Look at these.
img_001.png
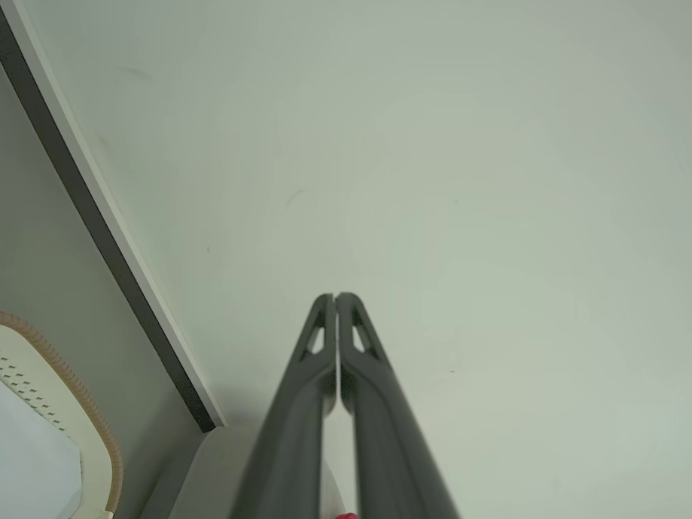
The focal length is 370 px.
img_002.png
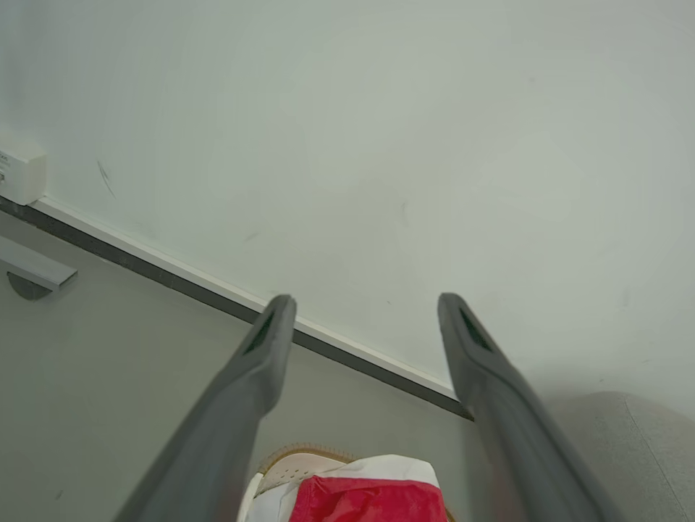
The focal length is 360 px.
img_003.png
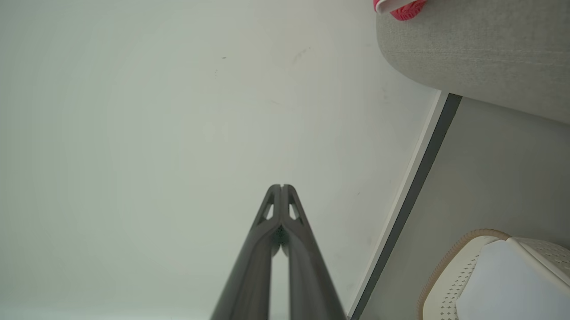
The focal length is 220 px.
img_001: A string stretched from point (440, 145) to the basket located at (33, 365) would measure 57 cm.
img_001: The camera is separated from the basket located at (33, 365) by 37 cm.
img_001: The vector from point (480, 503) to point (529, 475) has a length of 17 cm.
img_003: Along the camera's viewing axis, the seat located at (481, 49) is 17 cm out.
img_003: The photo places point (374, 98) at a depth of 54 cm.
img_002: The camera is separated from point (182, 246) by 68 cm.
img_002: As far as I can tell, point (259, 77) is 51 cm from the camera.
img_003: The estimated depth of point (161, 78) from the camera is 48 cm.
